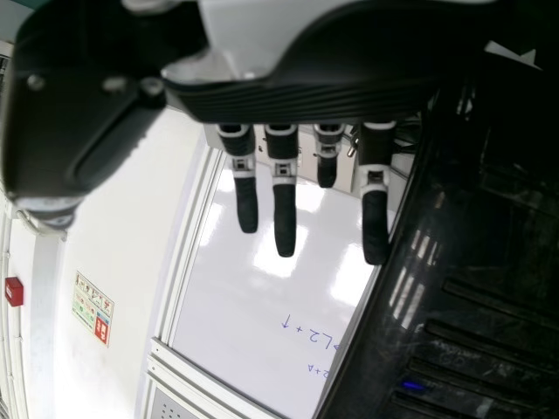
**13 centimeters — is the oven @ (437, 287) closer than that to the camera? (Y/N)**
Y.

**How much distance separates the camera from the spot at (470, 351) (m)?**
0.063 meters.

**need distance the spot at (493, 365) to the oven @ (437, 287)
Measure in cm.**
2.3 centimeters.

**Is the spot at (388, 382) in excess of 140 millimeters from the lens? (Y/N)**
N.

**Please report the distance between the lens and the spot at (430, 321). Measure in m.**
0.068 meters.

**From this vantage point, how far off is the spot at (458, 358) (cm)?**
6.5 centimeters.

